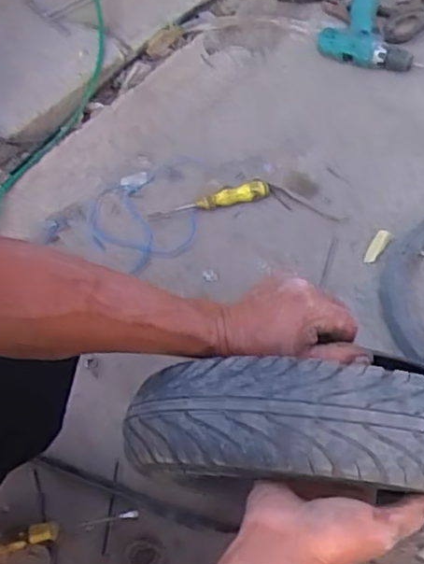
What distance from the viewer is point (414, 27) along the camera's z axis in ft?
4.13

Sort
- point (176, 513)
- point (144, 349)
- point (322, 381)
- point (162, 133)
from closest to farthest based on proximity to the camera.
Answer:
1. point (322, 381)
2. point (144, 349)
3. point (176, 513)
4. point (162, 133)

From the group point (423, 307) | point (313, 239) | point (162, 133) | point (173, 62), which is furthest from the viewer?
point (173, 62)

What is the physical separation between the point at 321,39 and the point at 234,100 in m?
0.23

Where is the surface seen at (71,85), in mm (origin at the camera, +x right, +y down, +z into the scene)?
(-285, -400, 1296)

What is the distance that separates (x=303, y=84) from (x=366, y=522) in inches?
38.52

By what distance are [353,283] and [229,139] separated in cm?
37.6

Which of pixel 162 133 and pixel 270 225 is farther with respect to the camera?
pixel 162 133

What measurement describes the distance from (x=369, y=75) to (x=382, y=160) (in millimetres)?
251

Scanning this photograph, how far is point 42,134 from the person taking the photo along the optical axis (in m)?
1.24

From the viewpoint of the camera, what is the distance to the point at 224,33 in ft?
4.28

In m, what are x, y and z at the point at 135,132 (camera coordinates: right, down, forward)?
(-0.141, -0.278, 1.179)

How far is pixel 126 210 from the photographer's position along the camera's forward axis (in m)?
1.07

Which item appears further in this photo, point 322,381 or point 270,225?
point 270,225

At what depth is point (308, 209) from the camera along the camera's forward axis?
1.02 meters

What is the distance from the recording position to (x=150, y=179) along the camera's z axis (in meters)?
1.10

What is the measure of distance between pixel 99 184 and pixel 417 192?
0.54 m

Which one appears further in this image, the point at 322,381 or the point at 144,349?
the point at 144,349

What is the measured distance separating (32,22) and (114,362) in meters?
0.87

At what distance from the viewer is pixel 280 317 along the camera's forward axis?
1.685 feet

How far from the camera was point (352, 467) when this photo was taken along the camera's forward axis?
1.398 ft

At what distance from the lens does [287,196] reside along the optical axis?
1.03m

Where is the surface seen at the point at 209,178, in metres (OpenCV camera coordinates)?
(-0.004, -0.175, 1.069)
